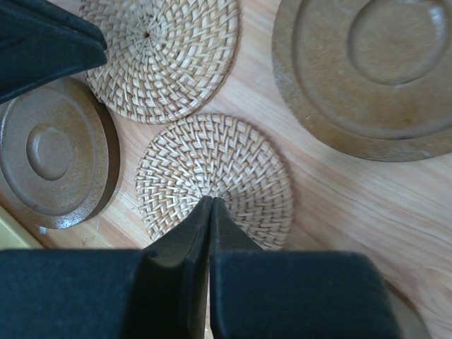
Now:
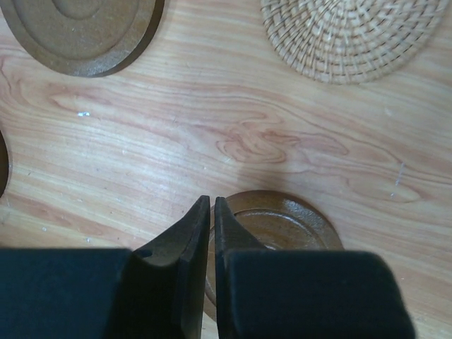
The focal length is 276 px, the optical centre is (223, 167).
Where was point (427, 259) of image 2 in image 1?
out of view
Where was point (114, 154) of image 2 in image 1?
hidden
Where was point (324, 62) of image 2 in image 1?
out of view
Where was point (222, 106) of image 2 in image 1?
[409, 239]
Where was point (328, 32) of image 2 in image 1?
out of view
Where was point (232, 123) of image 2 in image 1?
[411, 263]
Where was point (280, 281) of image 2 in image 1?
on the gripper
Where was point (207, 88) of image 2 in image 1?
[399, 212]
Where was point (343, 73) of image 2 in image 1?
out of view
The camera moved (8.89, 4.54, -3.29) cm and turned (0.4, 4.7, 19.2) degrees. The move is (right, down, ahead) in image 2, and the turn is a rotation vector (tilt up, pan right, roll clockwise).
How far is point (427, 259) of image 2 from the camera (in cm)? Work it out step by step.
In image 1: out of view, so can't triangulate
Estimated depth ≈ 17.4 cm
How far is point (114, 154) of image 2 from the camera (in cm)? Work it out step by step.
In image 1: hidden, so can't triangulate
Estimated depth ≈ 19.6 cm
